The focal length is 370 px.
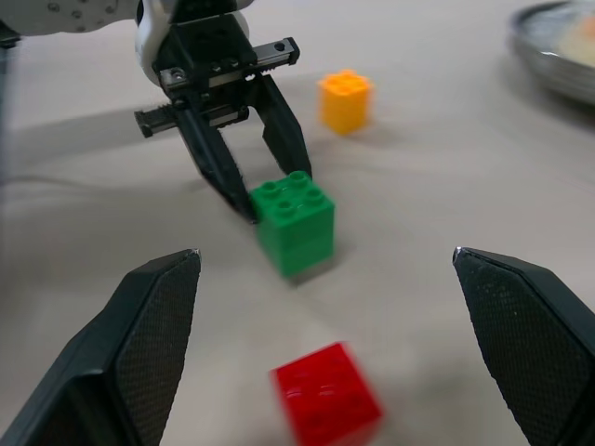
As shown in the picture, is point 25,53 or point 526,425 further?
point 25,53

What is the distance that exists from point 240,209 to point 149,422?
130mm

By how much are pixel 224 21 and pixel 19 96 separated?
28.3 cm

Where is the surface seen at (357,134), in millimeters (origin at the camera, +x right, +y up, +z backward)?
(53, 72, -300)

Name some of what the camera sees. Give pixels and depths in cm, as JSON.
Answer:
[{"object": "yellow cube", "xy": [346, 99], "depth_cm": 27.8}]

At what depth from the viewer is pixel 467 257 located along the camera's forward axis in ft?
0.309

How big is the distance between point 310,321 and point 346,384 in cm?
5.5

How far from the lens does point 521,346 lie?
7.3 centimetres

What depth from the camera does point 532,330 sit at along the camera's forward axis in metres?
0.070

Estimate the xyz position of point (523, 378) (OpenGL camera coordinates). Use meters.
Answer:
(0.046, -0.031, -0.072)

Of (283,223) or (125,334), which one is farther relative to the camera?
(283,223)

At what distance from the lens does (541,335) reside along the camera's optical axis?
0.068 metres

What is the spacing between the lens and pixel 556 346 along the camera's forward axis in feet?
0.210

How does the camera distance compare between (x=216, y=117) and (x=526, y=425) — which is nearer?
(x=526, y=425)

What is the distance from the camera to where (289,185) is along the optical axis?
0.611 ft

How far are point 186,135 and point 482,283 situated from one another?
0.159m

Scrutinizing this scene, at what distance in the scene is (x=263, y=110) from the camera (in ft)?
0.733

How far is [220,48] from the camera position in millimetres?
196
